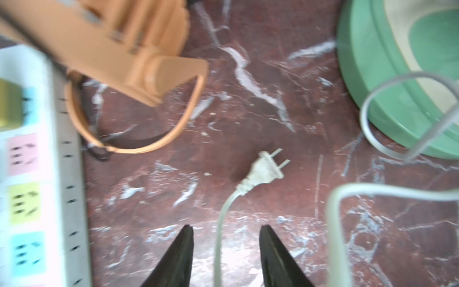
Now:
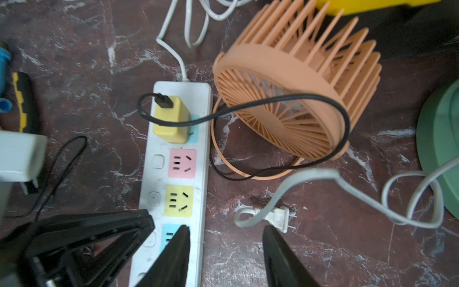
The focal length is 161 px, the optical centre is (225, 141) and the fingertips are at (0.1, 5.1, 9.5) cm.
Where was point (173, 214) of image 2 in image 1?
[22, 221]
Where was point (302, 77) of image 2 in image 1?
out of view
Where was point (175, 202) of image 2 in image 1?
[21, 205]
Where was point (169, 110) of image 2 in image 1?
out of view
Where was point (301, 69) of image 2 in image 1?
out of view
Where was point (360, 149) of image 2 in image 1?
[268, 83]
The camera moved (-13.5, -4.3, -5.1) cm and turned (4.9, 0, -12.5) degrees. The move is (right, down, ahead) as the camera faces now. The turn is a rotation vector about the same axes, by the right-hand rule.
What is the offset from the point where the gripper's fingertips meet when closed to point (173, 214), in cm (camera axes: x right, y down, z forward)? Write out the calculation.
Same point in image 1: (22, 221)
Lens distortion: small
Without the rotation = (22, 221) rotated by (-4.9, 0, 12.5) degrees = (0, 190)
Shift in x = 0 - 173 = -173 px
Pixels from centre = 0 - 225 = -225 px
Depth = (focal length · move right - pixels from centre · move ahead) / shift = (161 · (-13.5) - (-225) · (-5.1)) / (-173) = (-2173.5 - 1147.5) / (-173) = -3321 / (-173) = 19.2 cm
Right of the camera ≈ -6.2 cm
Down from the camera ≈ 8.1 cm
From the fingertips = (right, down, depth) - fingertips = (-6.2, 8.1, 19.2) - (0.1, 5.1, 9.5) = (-6.3, 3.0, 9.7) cm
Between the fingers? no
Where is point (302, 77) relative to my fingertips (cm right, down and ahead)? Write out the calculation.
Same point in image 1: out of view, so can't triangulate
Depth by eye ≈ 9.6 cm
Right of the camera ≈ 4.5 cm
Down from the camera ≈ -3.6 cm
From the fingertips = (right, down, depth) - fingertips = (4.5, -3.6, 9.6) - (0.1, 5.1, 9.5) = (4.4, -8.7, 0.1) cm
Between the fingers? no
